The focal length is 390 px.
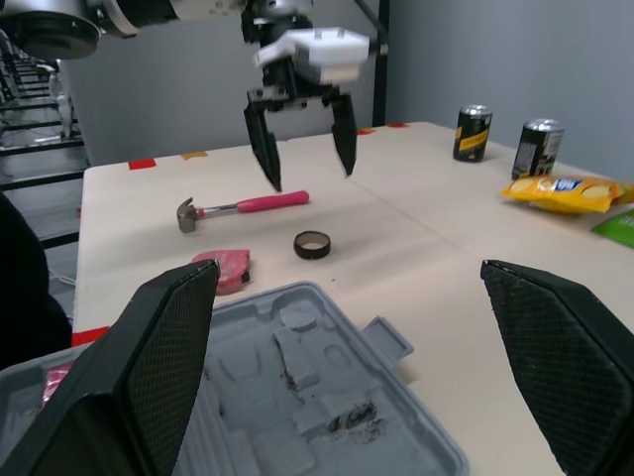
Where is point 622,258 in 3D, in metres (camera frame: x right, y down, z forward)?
(0.326, 0.019, 0.392)

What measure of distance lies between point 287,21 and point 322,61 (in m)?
0.080

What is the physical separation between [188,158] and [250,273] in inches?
16.51

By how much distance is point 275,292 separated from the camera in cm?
33.2

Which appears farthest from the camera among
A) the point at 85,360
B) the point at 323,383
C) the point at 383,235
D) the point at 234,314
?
the point at 383,235

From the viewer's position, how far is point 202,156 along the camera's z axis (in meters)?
0.726

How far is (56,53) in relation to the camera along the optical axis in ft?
1.026

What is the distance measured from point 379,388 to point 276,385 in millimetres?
68

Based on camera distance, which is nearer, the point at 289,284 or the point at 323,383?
the point at 323,383

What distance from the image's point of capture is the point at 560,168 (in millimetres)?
629

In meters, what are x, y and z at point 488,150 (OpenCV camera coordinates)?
(0.339, -0.172, 0.727)

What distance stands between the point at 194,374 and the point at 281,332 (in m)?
0.215

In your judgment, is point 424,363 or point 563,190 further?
point 563,190

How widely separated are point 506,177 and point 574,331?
615mm

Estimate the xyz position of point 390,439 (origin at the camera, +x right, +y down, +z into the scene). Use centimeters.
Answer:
(4.5, 11.4, 21.7)

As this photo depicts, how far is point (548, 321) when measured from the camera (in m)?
0.074

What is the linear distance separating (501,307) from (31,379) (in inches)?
11.99

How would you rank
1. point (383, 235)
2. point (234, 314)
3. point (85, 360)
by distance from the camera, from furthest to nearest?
point (383, 235), point (234, 314), point (85, 360)

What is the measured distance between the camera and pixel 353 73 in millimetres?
280

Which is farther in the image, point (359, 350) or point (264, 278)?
point (264, 278)

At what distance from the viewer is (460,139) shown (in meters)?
0.664

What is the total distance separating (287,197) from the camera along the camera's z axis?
1.715 ft

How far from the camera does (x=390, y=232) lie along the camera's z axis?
0.448 meters
